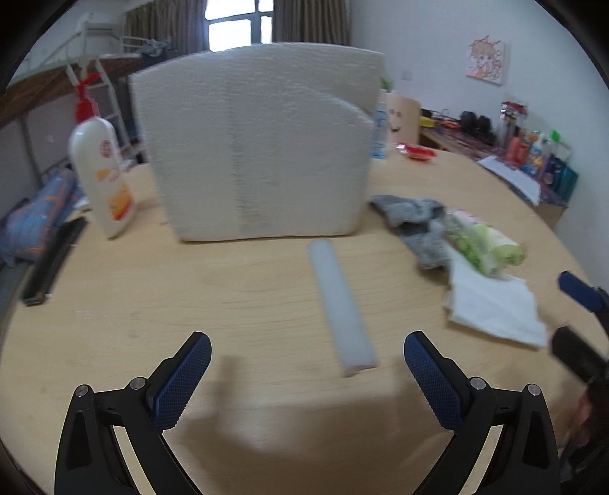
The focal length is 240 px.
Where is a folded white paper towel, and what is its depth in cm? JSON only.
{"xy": [495, 310], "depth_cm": 13.7}
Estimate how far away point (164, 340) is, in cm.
13.8
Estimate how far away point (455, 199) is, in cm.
29.4
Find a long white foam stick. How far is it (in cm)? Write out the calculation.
Location: (340, 306)
Endpoints: (323, 311), (354, 300)
Apparent size = √((354 - 323)² + (311 - 300)²) = 33 px
Real size ≈ 2.4 cm
Depth = focal length · real size / apparent size = 240 · 2.4 / 33 = 17.5 cm
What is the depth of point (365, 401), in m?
0.117
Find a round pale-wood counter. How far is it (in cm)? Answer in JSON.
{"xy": [190, 297], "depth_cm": 16.6}
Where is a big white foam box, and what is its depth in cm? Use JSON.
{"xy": [259, 152], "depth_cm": 15.1}
